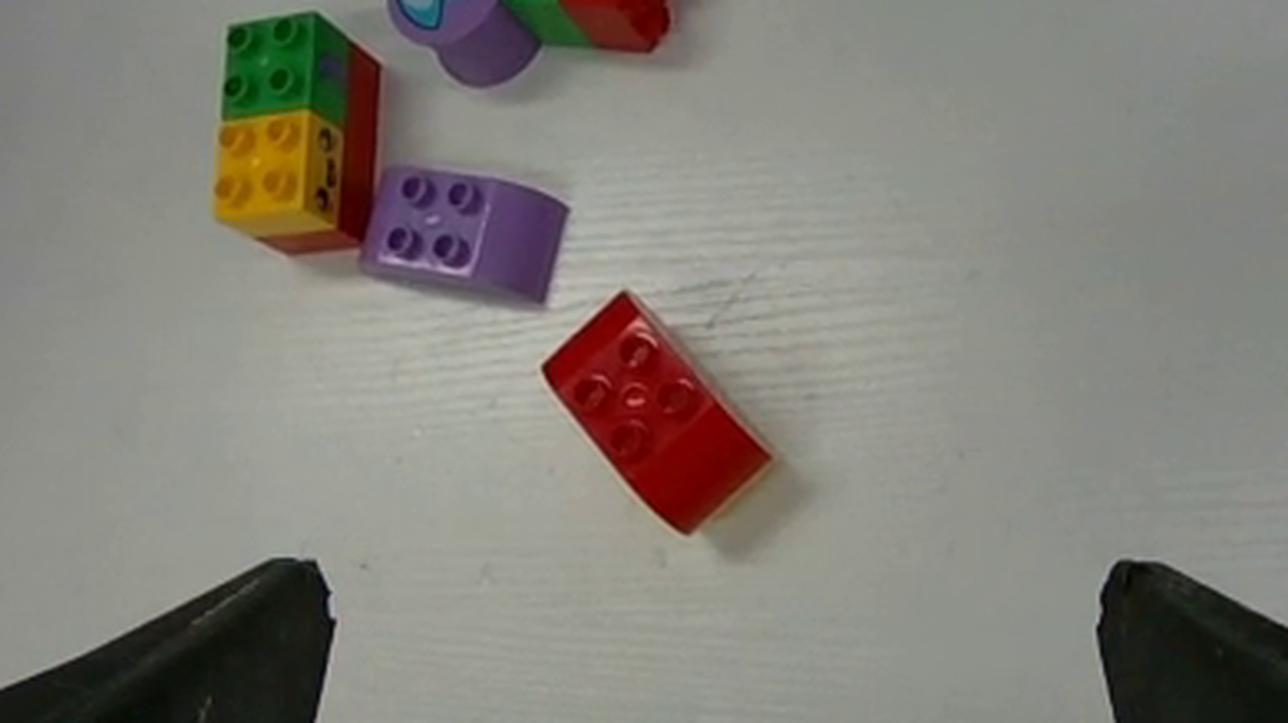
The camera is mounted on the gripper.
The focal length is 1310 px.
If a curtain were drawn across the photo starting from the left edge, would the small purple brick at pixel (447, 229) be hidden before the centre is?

yes

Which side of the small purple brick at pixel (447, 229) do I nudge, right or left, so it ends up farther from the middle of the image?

right

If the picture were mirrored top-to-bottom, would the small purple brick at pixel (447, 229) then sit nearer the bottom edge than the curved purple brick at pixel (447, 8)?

no

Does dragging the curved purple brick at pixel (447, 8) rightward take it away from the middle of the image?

no

